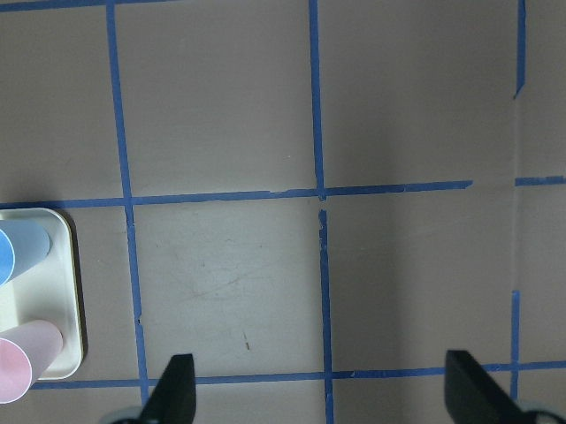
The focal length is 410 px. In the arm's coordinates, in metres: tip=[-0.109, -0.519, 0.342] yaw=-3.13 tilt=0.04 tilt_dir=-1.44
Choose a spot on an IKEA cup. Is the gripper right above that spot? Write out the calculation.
IKEA cup: pixel (24, 240)
Going straight down, the gripper lands at: (299, 237)
Gap right in the image ≈ -0.307 m
Gap up in the image ≈ 0.010 m
Image right, in the arm's axes = (cos(yaw), sin(yaw)) = (cos(-3.13), sin(-3.13)) = (-1.000, -0.012)
Image up, in the arm's axes = (-sin(yaw), cos(yaw)) = (0.012, -1.000)
Move = gap right × image right + gap up × image up = -0.307 × (-1.000, -0.012) + 0.010 × (0.012, -1.000) = (0.307, -0.006) m
Target = tip + move = (-0.109, -0.519) + (0.307, -0.006) = (0.198, -0.525) m
Length of the move = √(0.307² + (-0.006)²) = 0.307 m
Lined up (within 0.02 m)? 0.307 ≥ 0.02, so no
